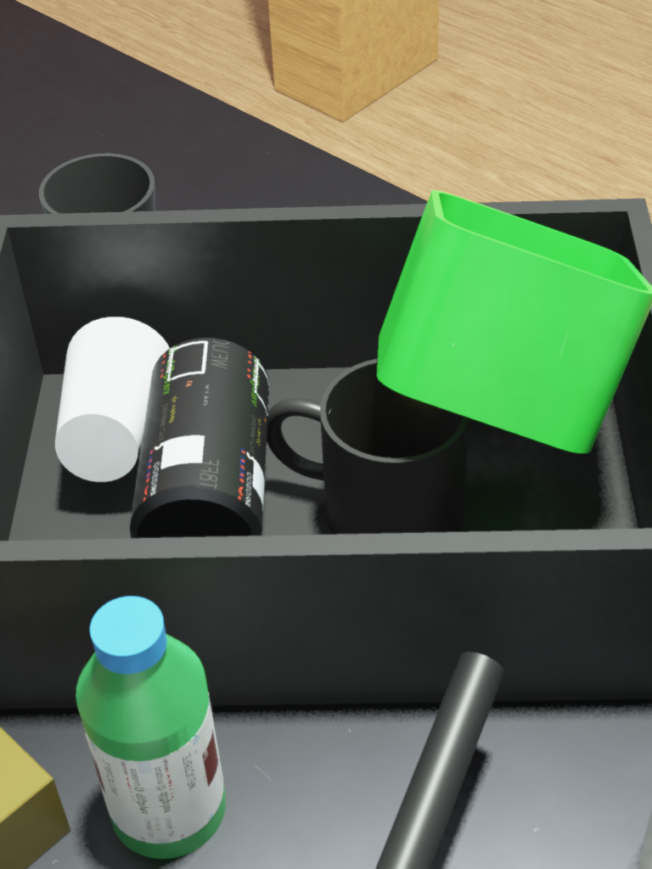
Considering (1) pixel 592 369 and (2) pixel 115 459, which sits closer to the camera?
(1) pixel 592 369

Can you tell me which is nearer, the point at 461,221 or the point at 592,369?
the point at 592,369

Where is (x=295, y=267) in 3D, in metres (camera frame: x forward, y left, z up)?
(0.834, 0.018, 0.099)

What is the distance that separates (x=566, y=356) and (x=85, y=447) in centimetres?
27.3

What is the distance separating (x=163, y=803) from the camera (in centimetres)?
62.8

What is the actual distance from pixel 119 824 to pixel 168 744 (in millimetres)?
81

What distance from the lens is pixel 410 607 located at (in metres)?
0.662

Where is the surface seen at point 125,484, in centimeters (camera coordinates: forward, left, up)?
(82.9, 11.8, -2.9)

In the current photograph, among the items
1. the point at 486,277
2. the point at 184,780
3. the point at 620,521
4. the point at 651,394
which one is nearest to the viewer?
the point at 184,780

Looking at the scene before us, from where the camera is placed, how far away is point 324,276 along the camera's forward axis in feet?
2.749

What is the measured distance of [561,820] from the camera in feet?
2.200

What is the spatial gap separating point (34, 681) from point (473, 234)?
311 mm

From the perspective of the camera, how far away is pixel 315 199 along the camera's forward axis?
40.19 inches

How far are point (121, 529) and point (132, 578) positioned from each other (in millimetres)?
159

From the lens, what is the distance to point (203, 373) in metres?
0.743

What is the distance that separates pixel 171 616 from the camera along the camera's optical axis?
2.194ft

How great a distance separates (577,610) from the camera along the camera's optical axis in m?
0.663
